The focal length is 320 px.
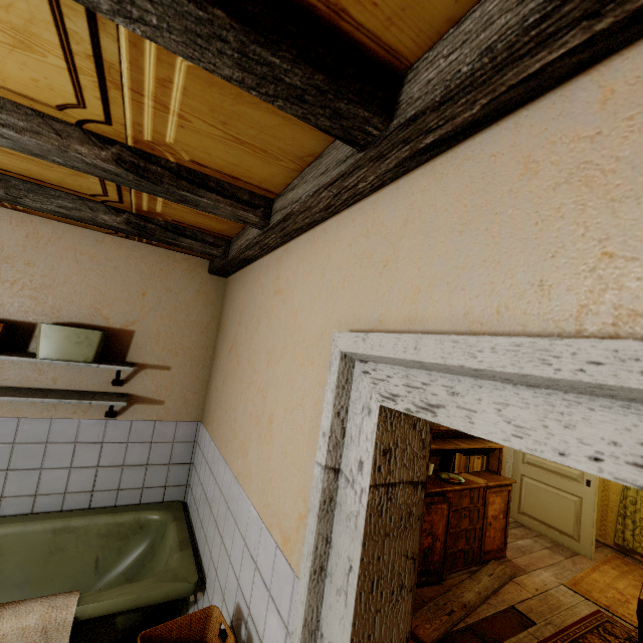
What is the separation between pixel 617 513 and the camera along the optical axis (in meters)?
4.76

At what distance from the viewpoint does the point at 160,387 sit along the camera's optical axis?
275 centimetres

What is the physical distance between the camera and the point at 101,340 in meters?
2.33

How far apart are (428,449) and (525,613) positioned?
12.2 feet

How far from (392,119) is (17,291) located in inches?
111

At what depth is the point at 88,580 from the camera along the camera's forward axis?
2336 mm

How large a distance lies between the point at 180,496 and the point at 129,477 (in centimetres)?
46

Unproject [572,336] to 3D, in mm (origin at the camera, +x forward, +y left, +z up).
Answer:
(525, -410, -24)

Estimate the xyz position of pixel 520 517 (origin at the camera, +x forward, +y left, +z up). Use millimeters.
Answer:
(5082, -3152, -3105)

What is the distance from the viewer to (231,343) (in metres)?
2.45

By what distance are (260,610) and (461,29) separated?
1931 millimetres

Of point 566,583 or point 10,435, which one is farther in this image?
point 566,583

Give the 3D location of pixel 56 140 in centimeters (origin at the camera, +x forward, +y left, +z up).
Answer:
(115, 94, 65)

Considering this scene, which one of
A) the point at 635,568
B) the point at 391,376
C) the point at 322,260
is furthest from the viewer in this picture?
the point at 635,568

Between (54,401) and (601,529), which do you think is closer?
(54,401)

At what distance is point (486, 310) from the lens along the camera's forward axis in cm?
66

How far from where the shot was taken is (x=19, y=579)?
217cm

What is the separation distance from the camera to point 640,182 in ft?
1.59

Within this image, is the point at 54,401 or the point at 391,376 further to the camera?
the point at 54,401

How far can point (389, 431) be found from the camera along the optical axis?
2.97ft

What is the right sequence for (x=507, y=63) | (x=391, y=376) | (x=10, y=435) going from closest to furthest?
(x=507, y=63)
(x=391, y=376)
(x=10, y=435)

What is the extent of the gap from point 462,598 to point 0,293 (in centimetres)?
478

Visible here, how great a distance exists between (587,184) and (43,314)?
3.12 metres
